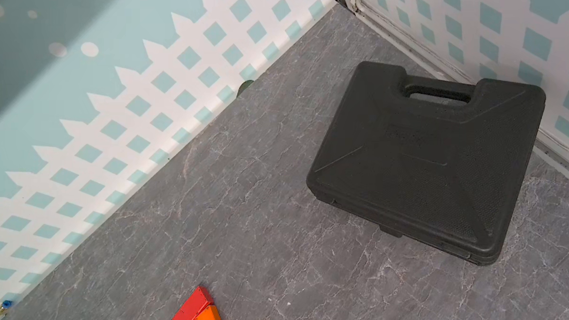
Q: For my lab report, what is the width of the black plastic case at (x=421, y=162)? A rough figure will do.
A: 9 in
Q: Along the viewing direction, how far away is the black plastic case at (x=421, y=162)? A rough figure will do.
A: Approximately 14 in.
